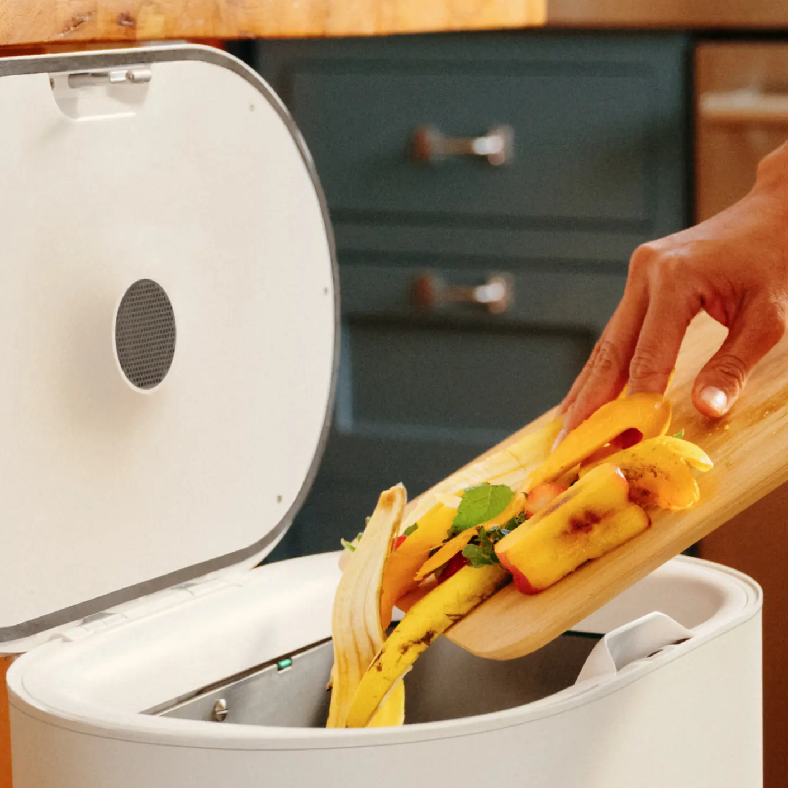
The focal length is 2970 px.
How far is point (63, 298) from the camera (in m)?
1.67
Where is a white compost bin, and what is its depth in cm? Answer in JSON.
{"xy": [159, 474], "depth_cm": 176.0}
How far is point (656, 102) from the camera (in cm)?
284.4
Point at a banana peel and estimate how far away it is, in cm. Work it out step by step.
Pixel: (363, 610)
Edge pixels: (340, 725), (384, 489)
Size in the image = √((384 - 340)² + (725 - 489)²) = 240 px
Actual size ≈ 12.9 cm
Depth = focal length · actual size / size in the image = 2970 · 12.9 / 240 = 159.6 cm
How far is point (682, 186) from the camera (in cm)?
284.7
